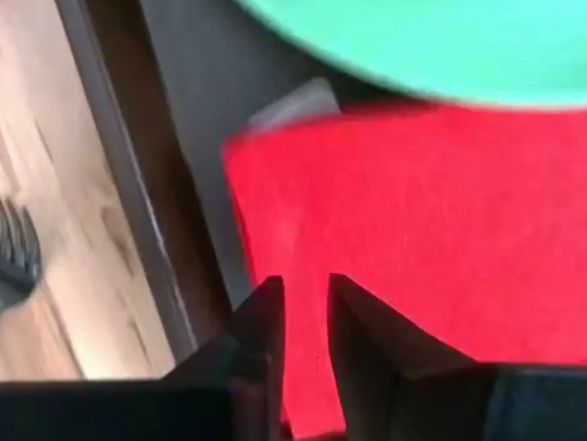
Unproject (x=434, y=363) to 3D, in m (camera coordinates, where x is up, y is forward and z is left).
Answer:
(-0.021, 0.062, -0.021)

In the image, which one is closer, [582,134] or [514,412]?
[514,412]

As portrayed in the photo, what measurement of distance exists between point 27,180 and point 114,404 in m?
0.175

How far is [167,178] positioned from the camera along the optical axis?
0.156 m

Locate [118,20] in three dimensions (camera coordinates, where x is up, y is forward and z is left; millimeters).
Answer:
(75, 148, 66)

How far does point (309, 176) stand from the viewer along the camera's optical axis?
14.2cm

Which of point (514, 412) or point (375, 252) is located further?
point (375, 252)

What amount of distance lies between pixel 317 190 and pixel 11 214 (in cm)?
13.8

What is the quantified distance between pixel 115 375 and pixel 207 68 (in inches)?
5.76

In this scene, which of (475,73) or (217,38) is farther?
(217,38)

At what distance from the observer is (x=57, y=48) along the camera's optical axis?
16.1 centimetres

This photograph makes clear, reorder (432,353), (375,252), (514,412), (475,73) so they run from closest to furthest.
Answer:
(514,412) → (432,353) → (475,73) → (375,252)

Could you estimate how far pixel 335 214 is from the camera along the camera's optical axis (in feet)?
0.478

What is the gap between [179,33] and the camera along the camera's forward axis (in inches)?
6.04

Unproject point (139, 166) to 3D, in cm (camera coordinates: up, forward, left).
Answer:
(2.0, 14.6, 5.7)

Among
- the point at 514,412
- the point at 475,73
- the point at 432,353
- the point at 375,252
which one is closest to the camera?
the point at 514,412

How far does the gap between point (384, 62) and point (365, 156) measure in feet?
0.105

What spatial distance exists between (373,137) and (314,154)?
20 millimetres

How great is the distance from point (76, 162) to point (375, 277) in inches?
5.22

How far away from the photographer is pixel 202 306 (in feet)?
0.536

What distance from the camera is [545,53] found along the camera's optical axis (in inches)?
5.17

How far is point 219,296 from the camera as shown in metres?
0.172

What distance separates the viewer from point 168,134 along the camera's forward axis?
0.159 m
